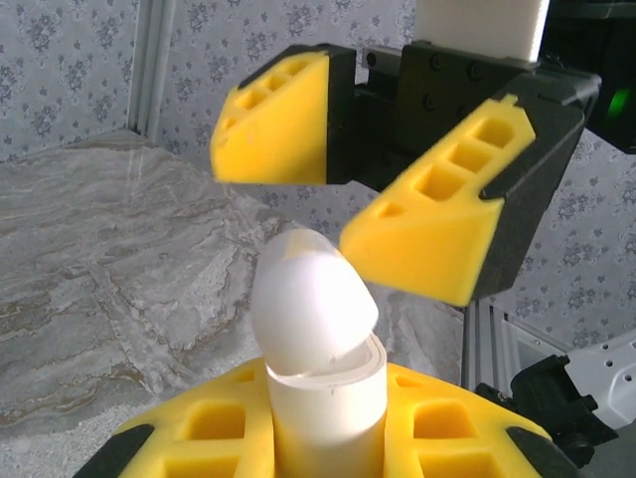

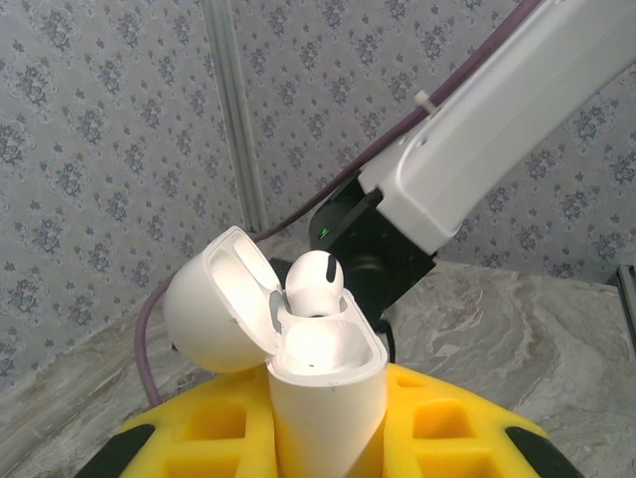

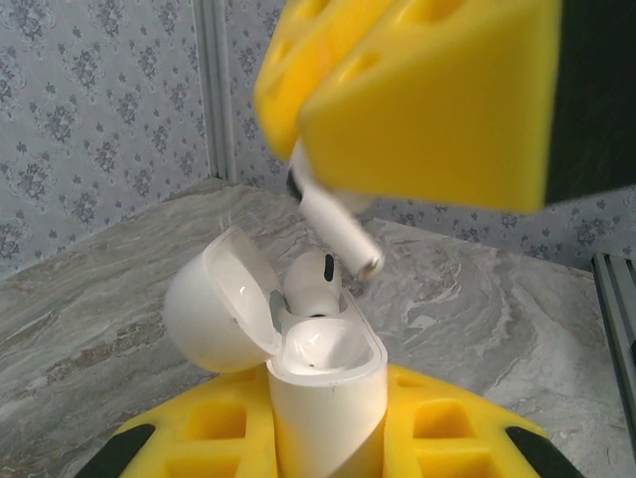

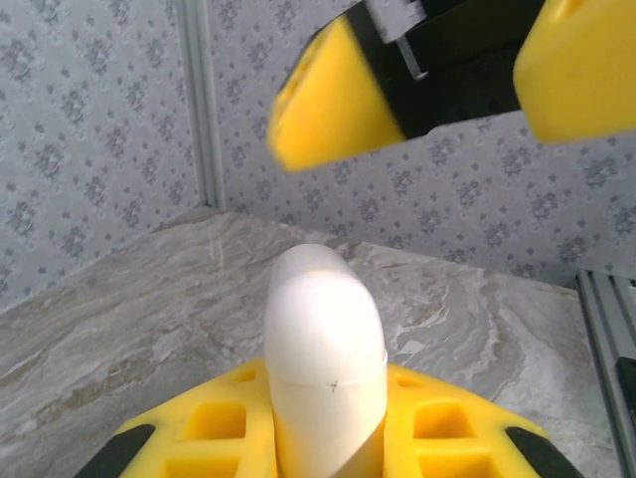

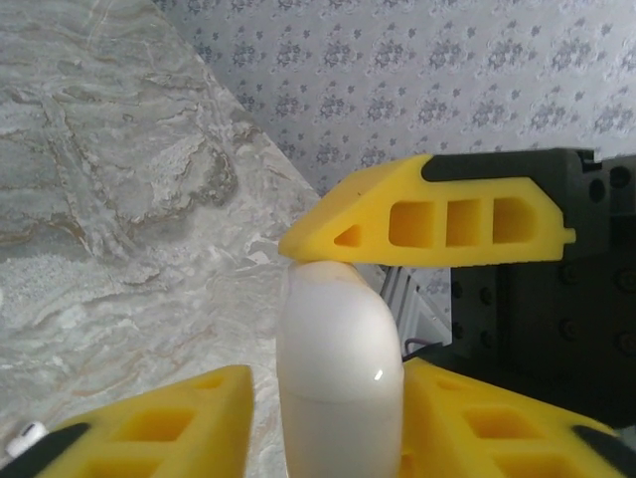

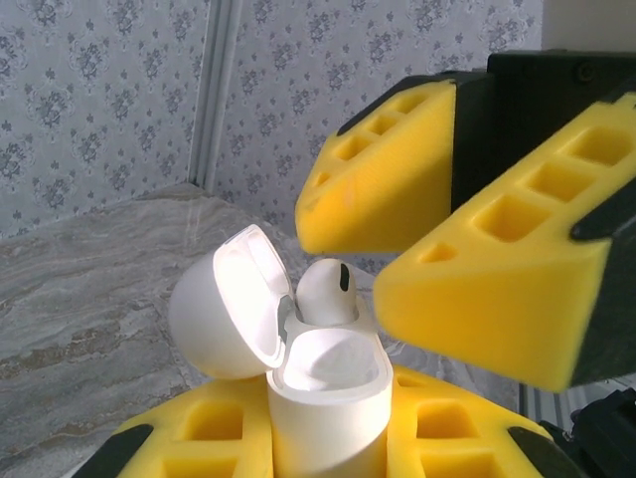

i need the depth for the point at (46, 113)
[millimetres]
528 mm
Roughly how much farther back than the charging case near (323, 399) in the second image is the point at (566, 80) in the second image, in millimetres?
138 mm
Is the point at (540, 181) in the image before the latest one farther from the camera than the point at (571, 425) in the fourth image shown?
no
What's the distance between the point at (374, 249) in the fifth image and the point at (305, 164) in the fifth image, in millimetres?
690 mm
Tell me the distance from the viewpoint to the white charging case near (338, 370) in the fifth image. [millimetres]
57 mm
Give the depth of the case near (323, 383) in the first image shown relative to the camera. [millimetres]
61 mm
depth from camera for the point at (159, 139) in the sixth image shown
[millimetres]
737 mm
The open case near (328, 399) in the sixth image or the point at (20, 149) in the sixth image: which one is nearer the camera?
the open case near (328, 399) in the sixth image
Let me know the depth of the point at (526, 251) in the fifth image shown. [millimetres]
90 mm
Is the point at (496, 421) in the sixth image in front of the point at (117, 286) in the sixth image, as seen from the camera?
yes
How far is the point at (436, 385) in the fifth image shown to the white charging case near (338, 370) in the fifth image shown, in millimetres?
29 mm
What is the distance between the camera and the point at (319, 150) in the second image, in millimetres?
805 mm
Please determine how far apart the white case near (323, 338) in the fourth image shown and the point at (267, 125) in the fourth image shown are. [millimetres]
748 mm
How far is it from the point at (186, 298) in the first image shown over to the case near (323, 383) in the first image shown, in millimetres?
452 mm
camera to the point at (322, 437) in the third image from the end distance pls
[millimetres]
60 mm
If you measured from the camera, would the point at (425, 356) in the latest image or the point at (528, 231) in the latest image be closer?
the point at (528, 231) in the latest image
